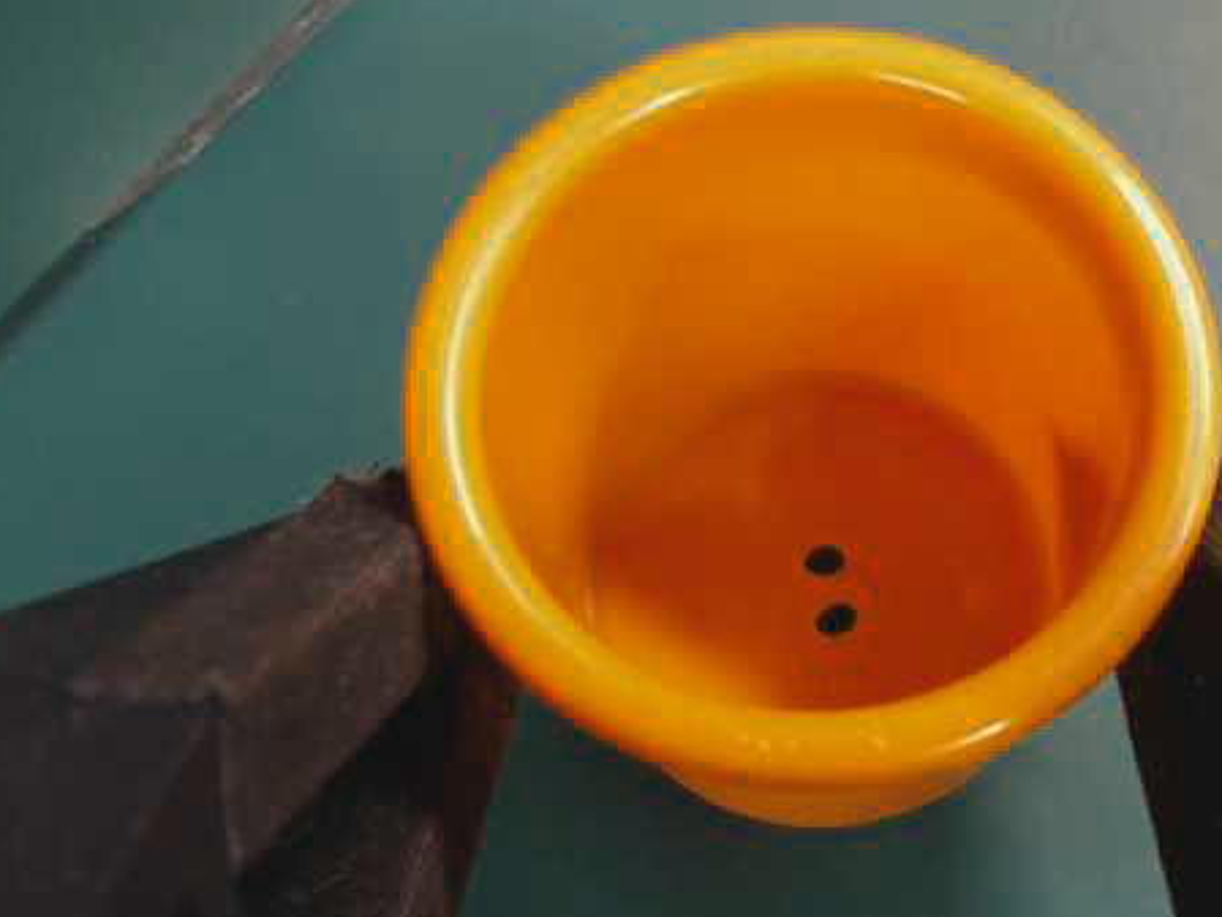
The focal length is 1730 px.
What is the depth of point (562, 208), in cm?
12.6
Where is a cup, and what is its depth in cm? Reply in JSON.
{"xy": [815, 371], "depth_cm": 16.0}
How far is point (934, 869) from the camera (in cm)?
16.5
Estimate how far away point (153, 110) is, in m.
0.191
